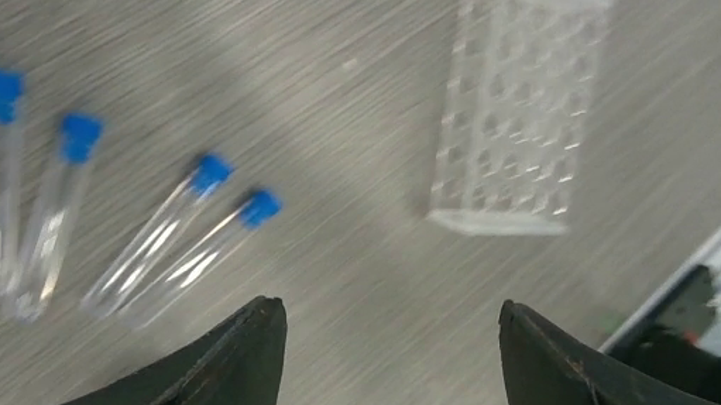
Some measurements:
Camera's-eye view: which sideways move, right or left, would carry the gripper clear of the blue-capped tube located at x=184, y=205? right
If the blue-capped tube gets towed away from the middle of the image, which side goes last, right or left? right
